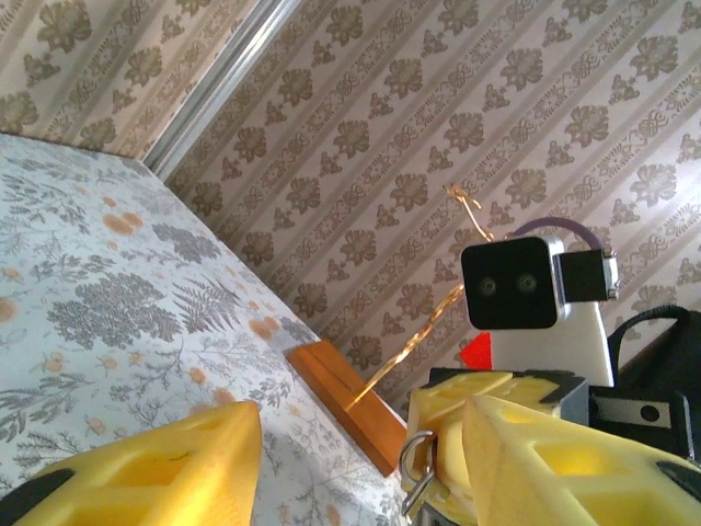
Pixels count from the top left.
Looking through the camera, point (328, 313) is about 80.3 centimetres away.
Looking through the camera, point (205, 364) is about 47.7 centimetres away.
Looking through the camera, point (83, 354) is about 36.9 centimetres away.
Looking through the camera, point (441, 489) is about 11.7 centimetres away.
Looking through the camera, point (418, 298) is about 76.8 centimetres away.
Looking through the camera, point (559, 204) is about 70.8 centimetres away.
